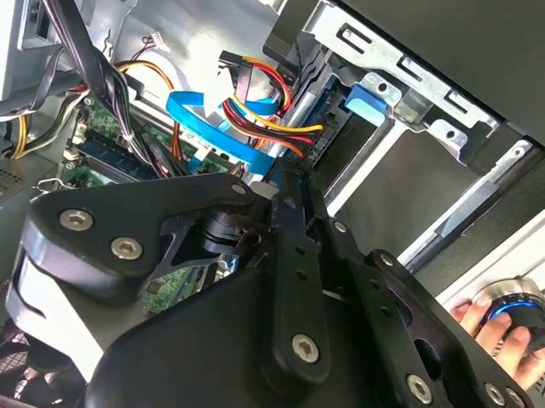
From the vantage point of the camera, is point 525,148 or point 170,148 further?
point 170,148

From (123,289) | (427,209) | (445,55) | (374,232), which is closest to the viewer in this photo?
(123,289)

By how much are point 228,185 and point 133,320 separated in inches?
2.12

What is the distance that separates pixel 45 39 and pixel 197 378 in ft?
0.785

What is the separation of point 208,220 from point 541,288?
1.418 ft

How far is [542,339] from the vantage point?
0.345 meters

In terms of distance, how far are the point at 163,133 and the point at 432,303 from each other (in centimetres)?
26.9

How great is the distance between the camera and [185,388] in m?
0.054

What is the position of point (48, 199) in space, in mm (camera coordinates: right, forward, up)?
(-46, 70, 1)

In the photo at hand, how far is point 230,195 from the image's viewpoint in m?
0.106

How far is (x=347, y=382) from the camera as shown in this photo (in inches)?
2.69

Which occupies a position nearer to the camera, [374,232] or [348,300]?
[348,300]

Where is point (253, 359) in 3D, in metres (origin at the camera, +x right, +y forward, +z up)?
(-0.003, 0.064, -0.030)

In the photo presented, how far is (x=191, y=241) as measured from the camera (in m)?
0.106

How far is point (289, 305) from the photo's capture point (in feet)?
0.232

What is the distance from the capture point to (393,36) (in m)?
0.110

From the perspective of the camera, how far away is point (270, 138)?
15.1 cm

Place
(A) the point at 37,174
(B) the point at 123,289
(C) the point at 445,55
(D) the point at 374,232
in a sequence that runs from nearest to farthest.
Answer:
(B) the point at 123,289, (C) the point at 445,55, (D) the point at 374,232, (A) the point at 37,174

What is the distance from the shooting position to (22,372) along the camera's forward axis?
30.7 centimetres

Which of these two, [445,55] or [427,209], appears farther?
[427,209]

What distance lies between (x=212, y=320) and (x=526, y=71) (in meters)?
0.127

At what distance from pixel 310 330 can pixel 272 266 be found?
0.021 metres

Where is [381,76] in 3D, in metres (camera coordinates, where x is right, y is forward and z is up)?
(0.043, 0.130, 0.049)
